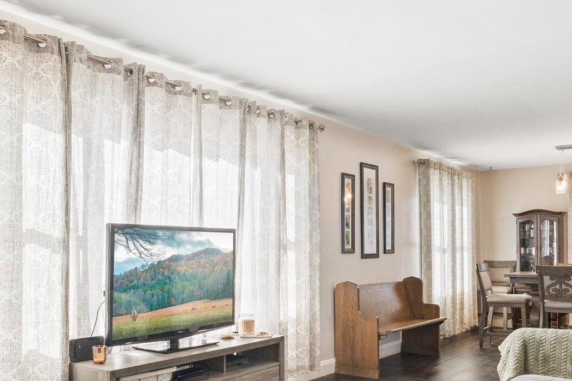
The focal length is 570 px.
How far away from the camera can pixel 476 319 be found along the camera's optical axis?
29.3ft

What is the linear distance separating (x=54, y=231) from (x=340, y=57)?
223 cm

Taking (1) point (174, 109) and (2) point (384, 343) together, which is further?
(2) point (384, 343)

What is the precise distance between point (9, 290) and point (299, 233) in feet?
9.14

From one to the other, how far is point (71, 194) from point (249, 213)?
1740 millimetres

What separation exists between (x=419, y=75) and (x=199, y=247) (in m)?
2.12

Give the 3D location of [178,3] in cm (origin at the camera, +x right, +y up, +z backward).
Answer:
(-58, 98, -307)

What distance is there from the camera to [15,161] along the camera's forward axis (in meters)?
2.86

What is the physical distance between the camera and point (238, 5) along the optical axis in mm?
3132

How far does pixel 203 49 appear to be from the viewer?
378 centimetres

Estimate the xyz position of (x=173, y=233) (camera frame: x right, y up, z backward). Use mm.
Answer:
(-731, -286, -3557)

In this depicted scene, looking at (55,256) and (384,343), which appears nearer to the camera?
(55,256)

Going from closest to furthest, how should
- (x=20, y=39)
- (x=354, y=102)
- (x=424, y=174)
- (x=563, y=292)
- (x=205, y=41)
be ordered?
(x=20, y=39)
(x=205, y=41)
(x=354, y=102)
(x=563, y=292)
(x=424, y=174)

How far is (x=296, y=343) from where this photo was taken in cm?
486

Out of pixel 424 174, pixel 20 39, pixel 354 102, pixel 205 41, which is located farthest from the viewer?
pixel 424 174

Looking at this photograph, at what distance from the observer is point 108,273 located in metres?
3.09

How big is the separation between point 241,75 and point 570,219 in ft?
21.2

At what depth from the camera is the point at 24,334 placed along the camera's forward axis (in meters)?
2.81

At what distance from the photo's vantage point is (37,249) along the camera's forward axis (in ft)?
9.61

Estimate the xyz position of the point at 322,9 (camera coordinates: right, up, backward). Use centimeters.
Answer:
(18, 97, -325)

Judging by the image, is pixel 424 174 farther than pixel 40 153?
Yes

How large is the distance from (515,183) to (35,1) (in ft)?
26.9

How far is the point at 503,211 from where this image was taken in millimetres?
9516
